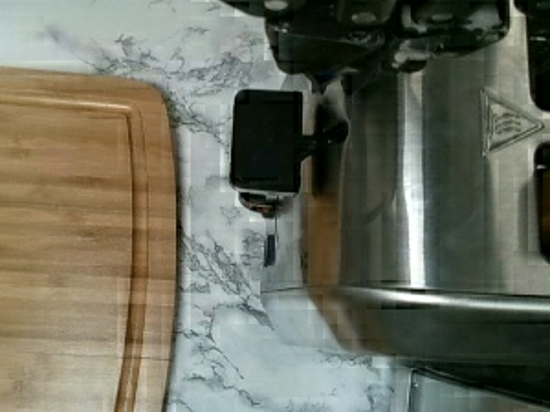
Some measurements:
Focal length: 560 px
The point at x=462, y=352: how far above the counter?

about 17.5 cm

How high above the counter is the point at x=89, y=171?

about 1.7 cm

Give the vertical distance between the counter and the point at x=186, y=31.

about 0.0 cm

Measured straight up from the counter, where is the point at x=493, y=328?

about 18.0 cm

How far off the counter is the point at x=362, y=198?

about 16.6 cm

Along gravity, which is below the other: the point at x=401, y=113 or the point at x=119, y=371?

the point at x=119, y=371

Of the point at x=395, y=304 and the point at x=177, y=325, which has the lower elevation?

the point at x=177, y=325

